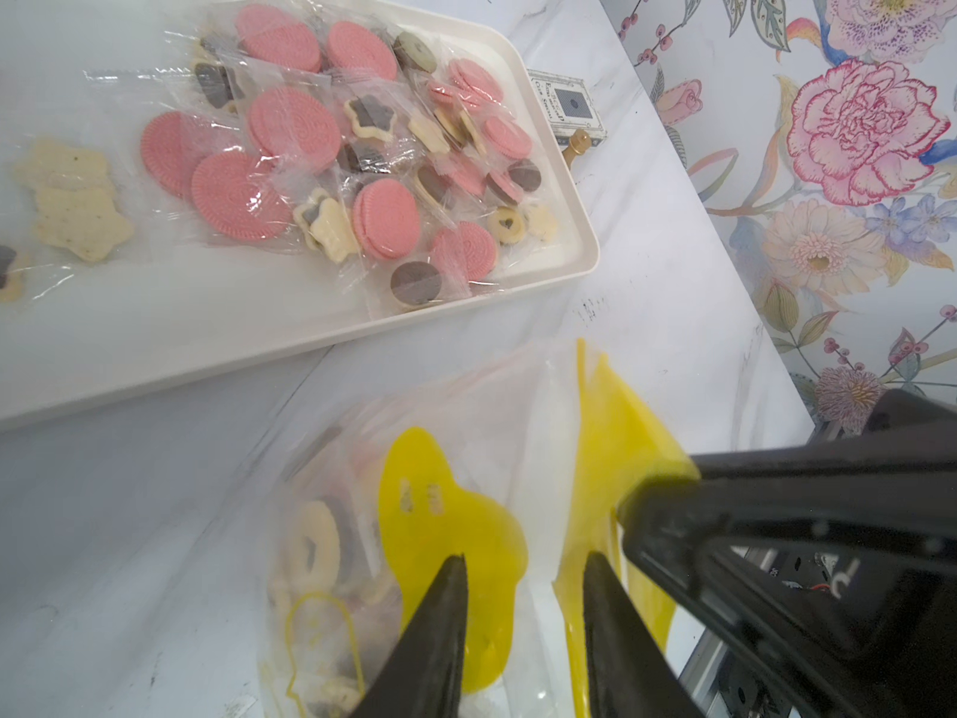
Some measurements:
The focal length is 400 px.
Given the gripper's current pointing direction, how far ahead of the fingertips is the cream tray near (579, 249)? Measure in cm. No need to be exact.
about 29 cm
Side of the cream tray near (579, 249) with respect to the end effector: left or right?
right
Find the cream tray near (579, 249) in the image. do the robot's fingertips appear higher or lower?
lower
